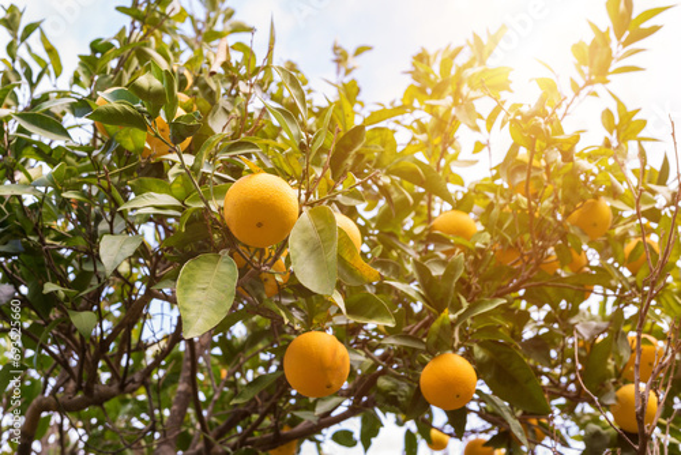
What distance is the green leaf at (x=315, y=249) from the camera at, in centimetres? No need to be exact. 83
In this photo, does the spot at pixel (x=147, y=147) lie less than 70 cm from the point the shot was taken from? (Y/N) N
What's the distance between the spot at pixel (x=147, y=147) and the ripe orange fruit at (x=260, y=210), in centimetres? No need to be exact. 32
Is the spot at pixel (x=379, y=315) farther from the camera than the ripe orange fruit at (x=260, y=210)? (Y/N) Y
